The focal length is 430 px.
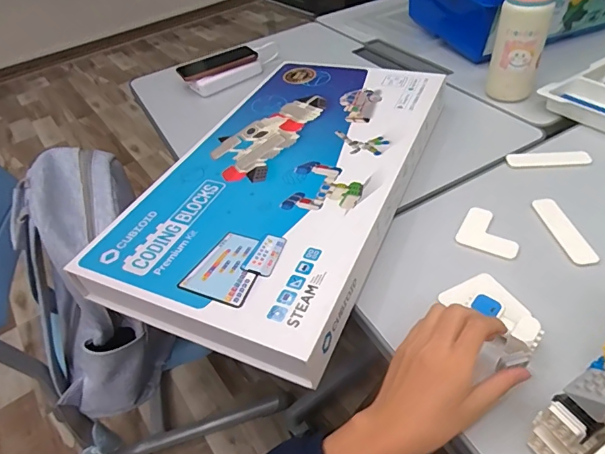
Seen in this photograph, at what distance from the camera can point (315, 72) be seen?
0.766 m

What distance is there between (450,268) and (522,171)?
0.682 feet

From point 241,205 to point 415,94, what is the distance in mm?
346

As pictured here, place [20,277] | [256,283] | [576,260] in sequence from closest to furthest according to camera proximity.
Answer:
[256,283], [576,260], [20,277]

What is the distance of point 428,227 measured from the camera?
21.30 inches

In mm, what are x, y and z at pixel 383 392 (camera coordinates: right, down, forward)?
(69, 140, 367)

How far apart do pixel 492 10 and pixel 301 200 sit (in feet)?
1.741

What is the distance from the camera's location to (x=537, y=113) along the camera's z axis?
2.304 ft

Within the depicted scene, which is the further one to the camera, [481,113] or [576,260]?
[481,113]

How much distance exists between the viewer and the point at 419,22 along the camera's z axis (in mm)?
965

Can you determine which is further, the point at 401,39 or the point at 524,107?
the point at 401,39

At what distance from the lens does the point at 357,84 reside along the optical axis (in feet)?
2.350

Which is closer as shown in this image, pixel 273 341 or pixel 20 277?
pixel 273 341

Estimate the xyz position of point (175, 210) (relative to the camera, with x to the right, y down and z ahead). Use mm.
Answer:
(-155, -20, 522)

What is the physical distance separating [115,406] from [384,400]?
1.592ft

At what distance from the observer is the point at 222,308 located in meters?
0.411

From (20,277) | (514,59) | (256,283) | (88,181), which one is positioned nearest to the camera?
(256,283)

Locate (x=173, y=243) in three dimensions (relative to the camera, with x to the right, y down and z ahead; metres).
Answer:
(-0.147, 0.018, 0.488)

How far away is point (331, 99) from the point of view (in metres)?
0.694

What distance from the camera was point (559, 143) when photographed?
0.632m

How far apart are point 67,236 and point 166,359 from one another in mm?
301

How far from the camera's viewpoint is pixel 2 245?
2.509 feet

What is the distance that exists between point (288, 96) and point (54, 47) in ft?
7.486
